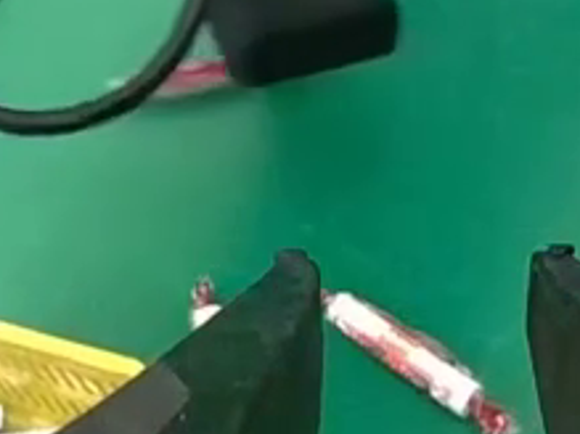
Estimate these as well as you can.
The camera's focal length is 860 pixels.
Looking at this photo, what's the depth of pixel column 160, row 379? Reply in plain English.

It's about 7.4 cm away.

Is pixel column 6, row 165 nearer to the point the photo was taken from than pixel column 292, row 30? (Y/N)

N

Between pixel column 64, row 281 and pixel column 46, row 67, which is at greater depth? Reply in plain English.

Pixel column 46, row 67 is further.

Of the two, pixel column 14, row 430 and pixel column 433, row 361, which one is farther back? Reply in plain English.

Pixel column 14, row 430 is further.

